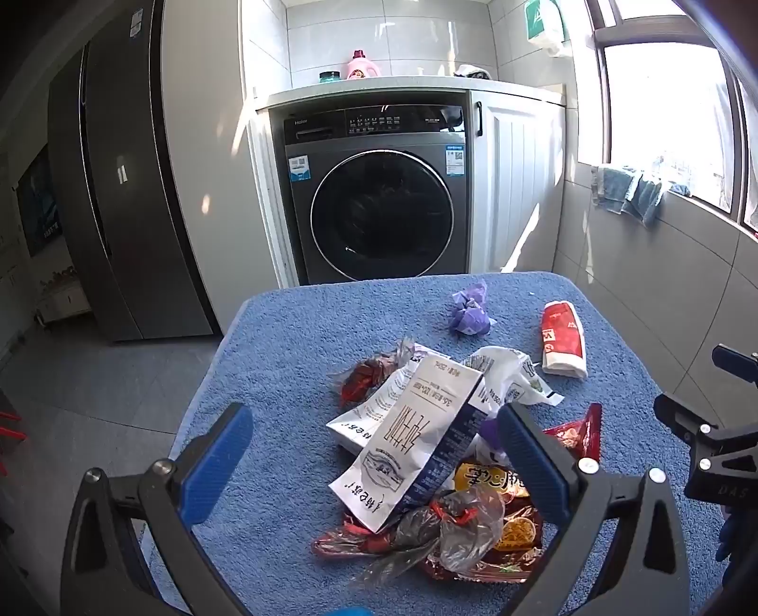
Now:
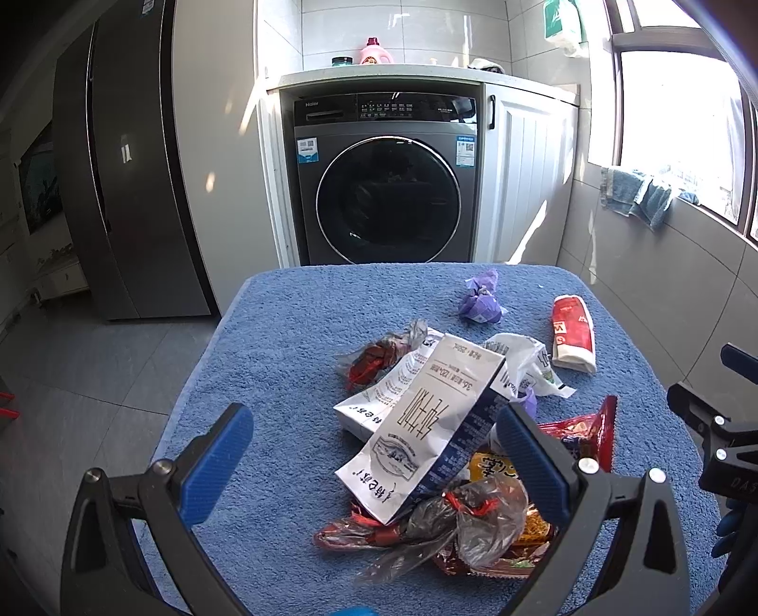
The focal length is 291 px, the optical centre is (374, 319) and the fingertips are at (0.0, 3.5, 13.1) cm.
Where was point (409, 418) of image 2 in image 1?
[395, 434]
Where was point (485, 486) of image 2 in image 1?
[466, 496]
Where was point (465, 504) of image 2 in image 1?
[448, 513]
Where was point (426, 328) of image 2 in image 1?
[413, 345]
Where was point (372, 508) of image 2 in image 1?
[363, 518]
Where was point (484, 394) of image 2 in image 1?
[463, 410]
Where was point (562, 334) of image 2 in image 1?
[551, 342]
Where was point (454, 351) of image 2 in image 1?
[435, 369]
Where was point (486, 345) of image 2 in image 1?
[470, 360]
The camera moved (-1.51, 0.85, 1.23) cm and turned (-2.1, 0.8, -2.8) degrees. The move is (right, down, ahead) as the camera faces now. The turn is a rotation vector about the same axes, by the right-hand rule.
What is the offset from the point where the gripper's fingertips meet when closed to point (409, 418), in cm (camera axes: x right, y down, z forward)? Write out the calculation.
In image 1: (395, 434)
Lens distortion: small
Corrected for the turn = (395, 434) rotated by (2.1, -0.8, 2.8) degrees = (385, 423)
Disparity in x = 385 - 409 = -24 px
Pixels from centre = 385 - 374 = 11 px
Depth = (focal length * move right - pixels from centre * move ahead) / disparity = (291 * (-1.51) - 11 * 1.23) / (-24) = (-439.41 - 13.53) / (-24) = -452.94 / (-24) = 18.9 cm
Right of the camera ~ 2.4 cm
Down from the camera ~ 6.7 cm
From the fingertips = (right, down, depth) - fingertips = (2.4, 6.7, 18.9) - (0.0, 3.5, 13.1) = (2.4, 3.2, 5.8) cm
Between the fingers? no
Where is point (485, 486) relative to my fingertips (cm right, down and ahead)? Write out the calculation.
In image 1: (466, 496)
Lens distortion: too large to triangulate
Depth ~ 13.8 cm
Right of the camera ~ 6.4 cm
Down from the camera ~ 9.6 cm
From the fingertips = (right, down, depth) - fingertips = (6.4, 9.6, 13.8) - (0.0, 3.5, 13.1) = (6.4, 6.1, 0.7) cm
Between the fingers? no
